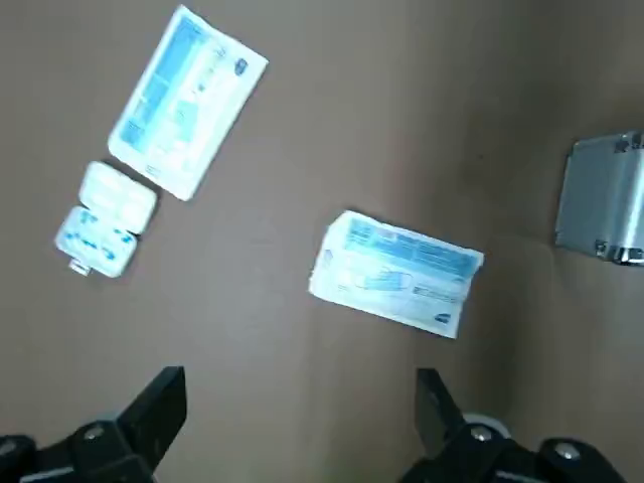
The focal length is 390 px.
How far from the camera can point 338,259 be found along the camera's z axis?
0.609 m

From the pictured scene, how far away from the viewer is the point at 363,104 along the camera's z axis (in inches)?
22.88

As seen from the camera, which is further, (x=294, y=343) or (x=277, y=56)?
(x=294, y=343)

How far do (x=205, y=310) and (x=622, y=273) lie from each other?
2.189 feet

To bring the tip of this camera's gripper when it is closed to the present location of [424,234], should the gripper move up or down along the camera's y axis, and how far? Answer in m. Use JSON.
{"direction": "up", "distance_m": 0.070}

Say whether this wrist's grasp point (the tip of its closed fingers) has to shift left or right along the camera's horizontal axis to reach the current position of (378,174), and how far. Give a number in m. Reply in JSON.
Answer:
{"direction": "right", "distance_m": 0.092}

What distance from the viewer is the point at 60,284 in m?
0.639

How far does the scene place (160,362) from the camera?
2.152 feet

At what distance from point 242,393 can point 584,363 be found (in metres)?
0.569

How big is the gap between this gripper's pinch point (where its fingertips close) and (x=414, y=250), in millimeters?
471

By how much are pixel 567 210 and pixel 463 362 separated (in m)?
0.284

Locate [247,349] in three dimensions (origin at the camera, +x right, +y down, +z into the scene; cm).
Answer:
(-12.7, 17.0, 64.8)

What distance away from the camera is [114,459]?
0.267 ft

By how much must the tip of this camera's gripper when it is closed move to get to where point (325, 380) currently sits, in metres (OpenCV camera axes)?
(0.011, 0.173, 0.496)

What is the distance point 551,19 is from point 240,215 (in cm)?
53.8

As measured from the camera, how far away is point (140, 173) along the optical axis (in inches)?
23.79

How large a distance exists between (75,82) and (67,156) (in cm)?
11.3

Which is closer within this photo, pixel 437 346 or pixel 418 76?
pixel 418 76

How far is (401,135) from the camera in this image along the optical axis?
58.6 cm

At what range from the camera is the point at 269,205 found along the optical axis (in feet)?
2.001

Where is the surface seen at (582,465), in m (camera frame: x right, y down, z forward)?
(0.056, 0.047, 0.084)

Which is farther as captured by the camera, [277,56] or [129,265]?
[129,265]

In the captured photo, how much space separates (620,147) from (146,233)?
2.195 feet

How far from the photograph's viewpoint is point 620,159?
468mm

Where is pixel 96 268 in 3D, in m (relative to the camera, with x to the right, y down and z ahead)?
(-0.364, 0.034, 0.620)
